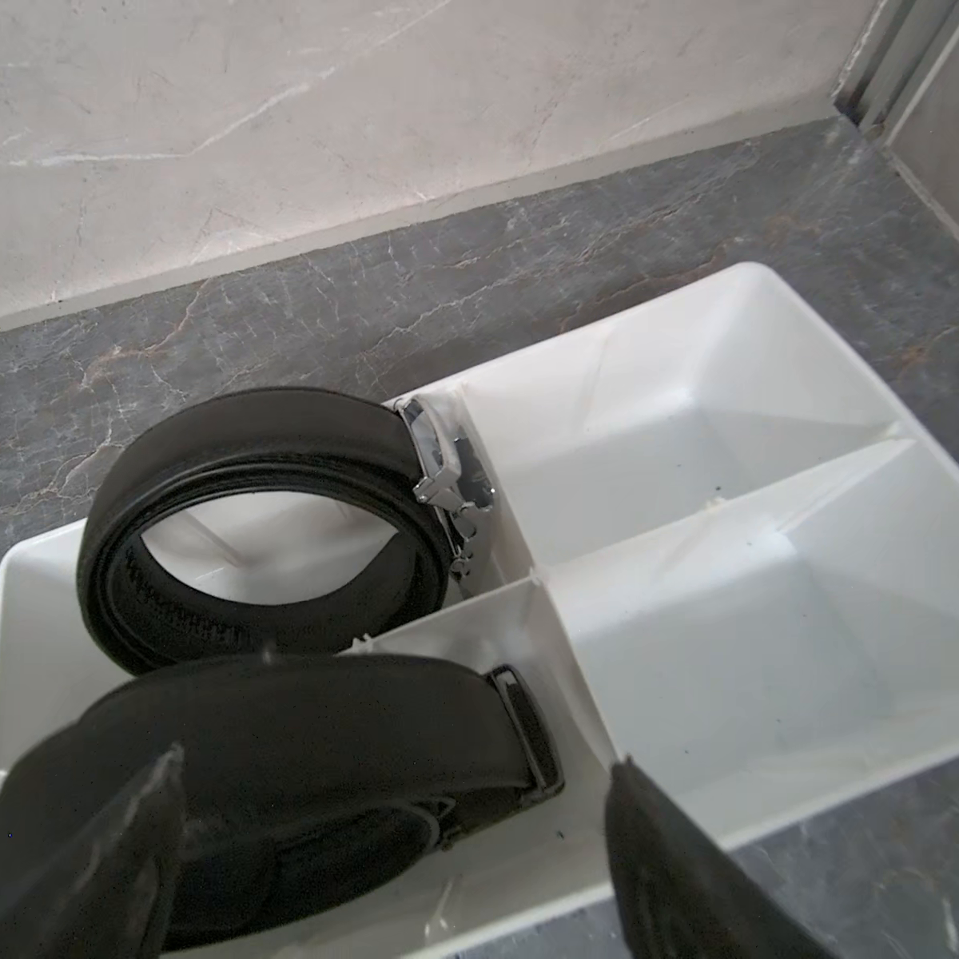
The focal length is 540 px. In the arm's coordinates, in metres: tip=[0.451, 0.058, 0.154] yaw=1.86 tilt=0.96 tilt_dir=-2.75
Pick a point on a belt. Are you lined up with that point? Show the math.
Belt: pixel (293, 437)
Going straight down, the gripper lands at: (462, 790)
Error right in the image ≈ -0.041 m
Error up in the image ≈ 0.089 m
Image right, in the arm's axes = (cos(yaw), sin(yaw)) = (cos(1.86), sin(1.86)) = (-0.285, 0.958)
Image up, in the arm's axes = (-sin(yaw), cos(yaw)) = (-0.958, -0.285)
Move = error right × image right + error up × image up = -0.041 × (-0.285, 0.958) + 0.089 × (-0.958, -0.285) = (-0.074, -0.065) m
New position = tip + move = (0.451, 0.058) + (-0.074, -0.065) = (0.377, -0.007) m
Distance to move = √((-0.074)² + (-0.065)²) = 0.098 m
Lined up (within 0.02 m)? 0.098 ≥ 0.02, so no
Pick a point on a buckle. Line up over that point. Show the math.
Buckle: pixel (453, 487)
Going straight down, the gripper lands at: (462, 790)
Error right in the image ≈ 0.006 m
Error up in the image ≈ 0.084 m
Image right, in the arm's axes = (cos(yaw), sin(yaw)) = (cos(1.86), sin(1.86)) = (-0.285, 0.958)
Image up, in the arm's axes = (-sin(yaw), cos(yaw)) = (-0.958, -0.285)
Move = error right × image right + error up × image up = 0.006 × (-0.285, 0.958) + 0.084 × (-0.958, -0.285) = (-0.082, -0.018) m
New position = tip + move = (0.451, 0.058) + (-0.082, -0.018) = (0.369, 0.040) m
Distance to move = √((-0.082)² + (-0.018)²) = 0.084 m
Lined up already (within 0.02 m)? 0.084 ≥ 0.02, so no
